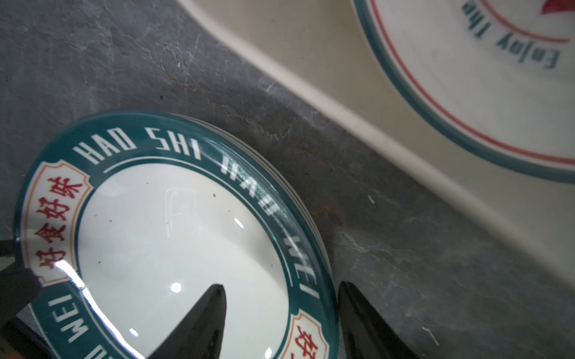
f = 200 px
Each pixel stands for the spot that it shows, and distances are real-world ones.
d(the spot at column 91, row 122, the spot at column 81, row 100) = 6.4 cm
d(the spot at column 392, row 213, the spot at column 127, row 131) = 14.8 cm
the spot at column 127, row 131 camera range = 10.0 cm
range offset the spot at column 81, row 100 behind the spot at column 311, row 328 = 3.5 cm
